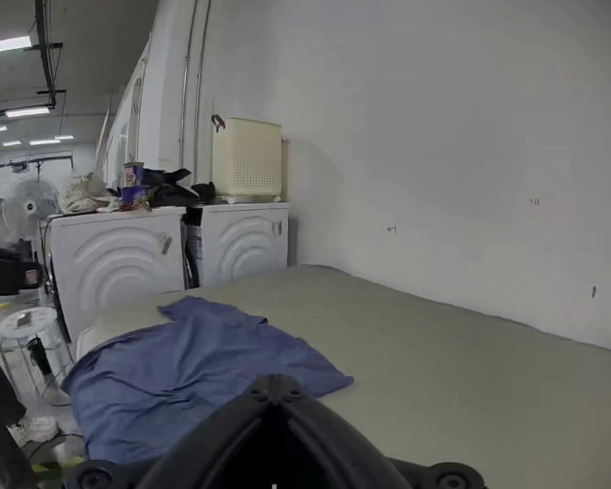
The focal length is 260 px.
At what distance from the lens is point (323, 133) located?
4.709 feet

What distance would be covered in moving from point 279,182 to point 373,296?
3.032ft

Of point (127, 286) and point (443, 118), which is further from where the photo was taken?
point (443, 118)

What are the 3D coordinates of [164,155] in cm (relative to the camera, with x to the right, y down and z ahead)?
(-104.0, -69.0, 169.9)

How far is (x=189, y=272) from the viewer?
3.753ft

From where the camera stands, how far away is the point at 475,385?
0.457 metres

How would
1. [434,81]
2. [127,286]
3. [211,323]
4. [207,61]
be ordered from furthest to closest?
[207,61], [434,81], [127,286], [211,323]

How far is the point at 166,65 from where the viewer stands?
154.6cm

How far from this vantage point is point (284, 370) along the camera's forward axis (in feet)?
1.704

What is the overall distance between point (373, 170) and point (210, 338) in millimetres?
1067

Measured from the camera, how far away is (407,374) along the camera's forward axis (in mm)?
516

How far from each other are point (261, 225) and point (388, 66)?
1.084 m

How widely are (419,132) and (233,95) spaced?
164.3 cm

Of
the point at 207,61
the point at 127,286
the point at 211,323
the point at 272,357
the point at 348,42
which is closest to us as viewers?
the point at 272,357

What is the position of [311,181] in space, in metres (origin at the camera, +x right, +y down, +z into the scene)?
(0.042, -0.377, 1.541)

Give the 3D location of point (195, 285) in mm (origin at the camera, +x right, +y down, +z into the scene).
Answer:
(-538, 196, 1182)

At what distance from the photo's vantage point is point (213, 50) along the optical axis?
1.772 meters

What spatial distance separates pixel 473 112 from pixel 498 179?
0.981ft

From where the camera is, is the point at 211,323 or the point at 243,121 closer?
the point at 211,323

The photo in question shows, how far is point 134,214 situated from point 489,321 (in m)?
1.428

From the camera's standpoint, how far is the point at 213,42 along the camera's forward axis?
5.761ft

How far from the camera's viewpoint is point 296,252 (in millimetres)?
1679
